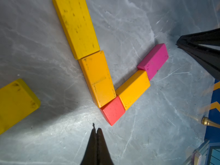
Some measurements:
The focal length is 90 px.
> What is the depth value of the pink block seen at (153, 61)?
15.3cm.
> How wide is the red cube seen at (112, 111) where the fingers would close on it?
3.1cm.
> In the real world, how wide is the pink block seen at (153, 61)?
3.4cm.
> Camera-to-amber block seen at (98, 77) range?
11.0cm.
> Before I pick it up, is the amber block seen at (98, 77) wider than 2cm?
Yes.
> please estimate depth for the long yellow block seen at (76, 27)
9.2cm.
